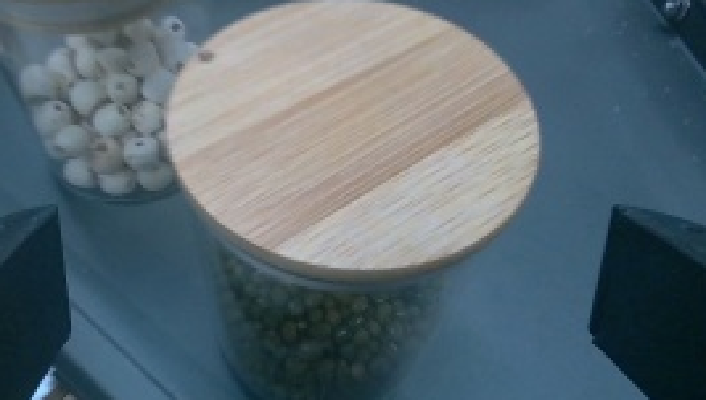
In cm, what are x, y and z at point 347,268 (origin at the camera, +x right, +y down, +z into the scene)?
(-0.1, 1.0, 8.1)

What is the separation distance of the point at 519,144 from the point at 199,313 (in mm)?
100

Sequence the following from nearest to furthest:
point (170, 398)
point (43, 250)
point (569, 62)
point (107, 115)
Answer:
point (43, 250), point (170, 398), point (107, 115), point (569, 62)

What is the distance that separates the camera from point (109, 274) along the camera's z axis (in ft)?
0.525

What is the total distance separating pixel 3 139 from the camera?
18.1 centimetres

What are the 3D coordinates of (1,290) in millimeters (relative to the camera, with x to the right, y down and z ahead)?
(-45, 12, 69)

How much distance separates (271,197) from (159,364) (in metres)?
0.082

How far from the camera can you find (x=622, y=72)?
23.0cm

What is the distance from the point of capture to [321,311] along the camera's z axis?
3.98 inches

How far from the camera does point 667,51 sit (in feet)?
0.788

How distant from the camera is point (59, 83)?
0.133 metres

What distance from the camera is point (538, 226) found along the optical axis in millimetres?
184

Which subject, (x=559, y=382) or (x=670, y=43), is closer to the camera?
(x=559, y=382)

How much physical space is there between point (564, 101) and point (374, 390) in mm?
134

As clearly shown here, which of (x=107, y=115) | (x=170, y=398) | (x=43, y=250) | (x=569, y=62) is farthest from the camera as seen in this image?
(x=569, y=62)

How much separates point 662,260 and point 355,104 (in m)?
0.051

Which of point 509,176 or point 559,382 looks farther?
point 559,382

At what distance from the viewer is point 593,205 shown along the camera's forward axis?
0.192 metres

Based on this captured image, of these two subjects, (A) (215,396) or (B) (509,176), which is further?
(A) (215,396)

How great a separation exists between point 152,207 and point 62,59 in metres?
0.059

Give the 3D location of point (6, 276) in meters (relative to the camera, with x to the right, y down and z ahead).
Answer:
(-0.045, 0.010, 0.070)

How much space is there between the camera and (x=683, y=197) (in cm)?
19.8

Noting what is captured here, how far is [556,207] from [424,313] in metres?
0.090
